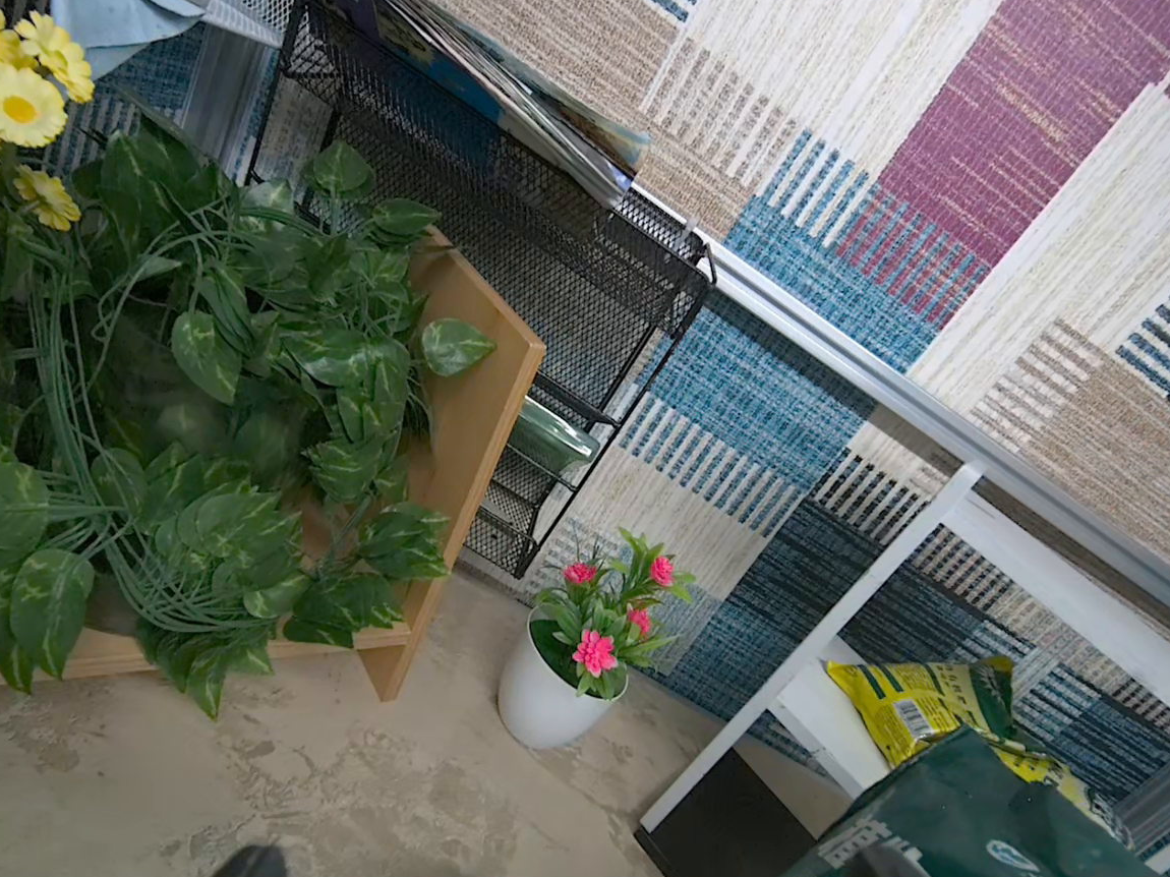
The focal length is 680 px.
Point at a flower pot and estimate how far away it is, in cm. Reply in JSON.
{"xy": [548, 715], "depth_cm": 55.8}
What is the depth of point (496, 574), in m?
0.752
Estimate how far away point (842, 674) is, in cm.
57.2
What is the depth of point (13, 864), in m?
0.334
